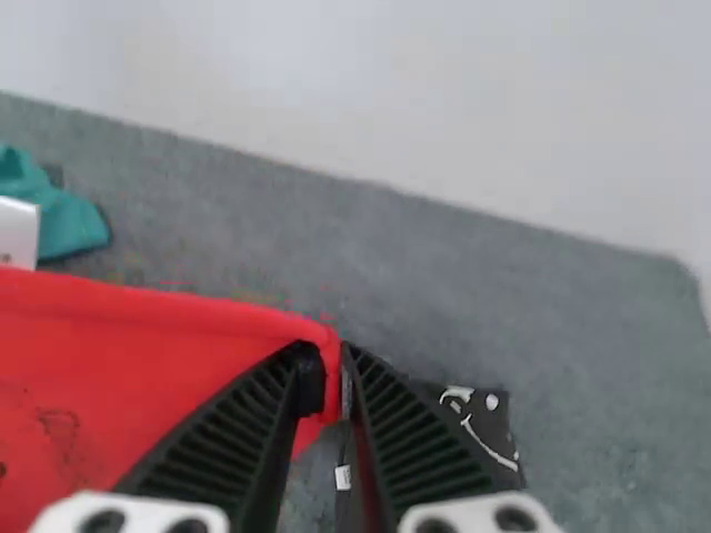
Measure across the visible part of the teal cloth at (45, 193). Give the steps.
Actual size ≈ 10.4 cm
Edge pixels: (20, 149), (78, 253)
Size in the image = √((78 − 20)² + (253 − 149)²) = 119 px
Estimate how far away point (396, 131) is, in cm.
51.2
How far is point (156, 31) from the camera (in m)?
0.44
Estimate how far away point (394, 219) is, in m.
0.53
